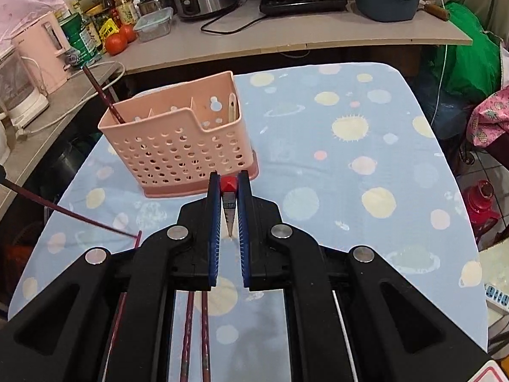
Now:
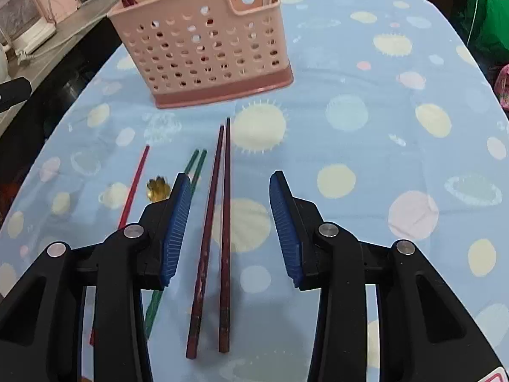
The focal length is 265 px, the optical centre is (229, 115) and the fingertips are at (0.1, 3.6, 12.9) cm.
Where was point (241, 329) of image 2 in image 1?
[219, 370]
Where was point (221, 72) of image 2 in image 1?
[196, 173]
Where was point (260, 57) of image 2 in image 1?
[228, 160]
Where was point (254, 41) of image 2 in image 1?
[221, 149]
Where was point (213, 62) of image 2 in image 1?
[189, 166]
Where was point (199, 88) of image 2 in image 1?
[179, 184]
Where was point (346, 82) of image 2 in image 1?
[303, 174]
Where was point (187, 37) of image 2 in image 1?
[166, 149]
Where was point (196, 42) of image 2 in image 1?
[173, 152]
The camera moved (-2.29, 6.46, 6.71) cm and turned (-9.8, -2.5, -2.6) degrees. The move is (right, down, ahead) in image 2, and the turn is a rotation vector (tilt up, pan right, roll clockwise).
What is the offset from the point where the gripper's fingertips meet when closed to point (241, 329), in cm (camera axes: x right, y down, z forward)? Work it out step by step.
In image 1: (219, 370)
Lens distortion: too large to triangulate
Depth: about 15.2 cm
Right of the camera: about 0.9 cm
Down from the camera: about 16.2 cm
From the fingertips = (right, down, depth) - fingertips = (0.9, 16.2, 15.2) - (0.1, 3.6, 12.9) = (0.8, 12.6, 2.3) cm
Between the fingers? no
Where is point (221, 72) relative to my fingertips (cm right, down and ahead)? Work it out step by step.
In image 1: (196, 173)
Lens distortion: small
Corrected for the turn = (196, 173) rotated by (9.8, 2.5, 2.6) degrees = (207, 125)
Disparity in y = 125 - 72 = 53 px
Pixels from centre = 125 - 115 = 10 px
Depth = (focal length * move down - pixels from centre * move ahead) / disparity = (265 * 6.46 - 10 * 6.71) / 53 = (1711.9 - 67.1) / 53 = 1644.8 / 53 = 31.0 cm
Right of the camera = (x - centre x) * depth / focal length = (221 - 229) * 31.0 / 265 = -0.9 cm
Down from the camera = (y - centre y) * depth / focal length = (72 - 115) * 31.0 / 265 = -5.0 cm
From the fingertips = (right, down, depth) - fingertips = (-0.9, -5.0, 31.0) - (0.1, 3.6, 12.9) = (-1.0, -8.6, 18.1) cm
Between the fingers? no
